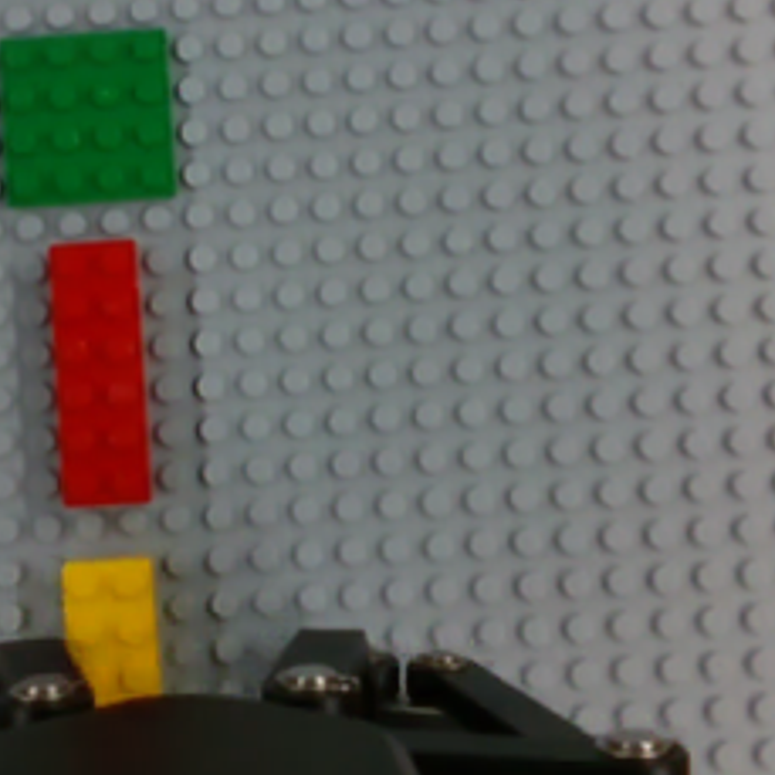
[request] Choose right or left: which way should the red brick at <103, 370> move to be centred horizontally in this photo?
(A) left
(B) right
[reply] B
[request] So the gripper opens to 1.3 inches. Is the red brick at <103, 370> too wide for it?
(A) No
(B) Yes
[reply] A
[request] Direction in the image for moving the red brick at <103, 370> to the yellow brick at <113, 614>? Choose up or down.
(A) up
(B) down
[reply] B
